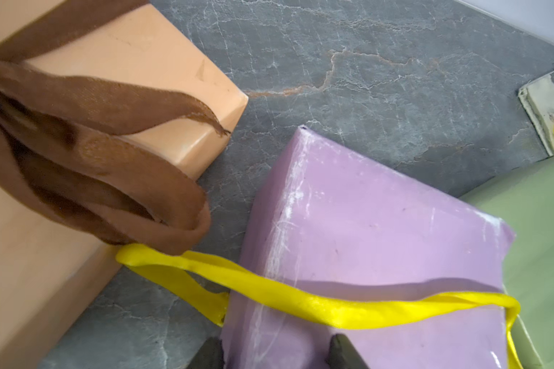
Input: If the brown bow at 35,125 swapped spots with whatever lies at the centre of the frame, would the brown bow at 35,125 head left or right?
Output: right
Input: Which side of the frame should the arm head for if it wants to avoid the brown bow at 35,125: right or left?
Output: right
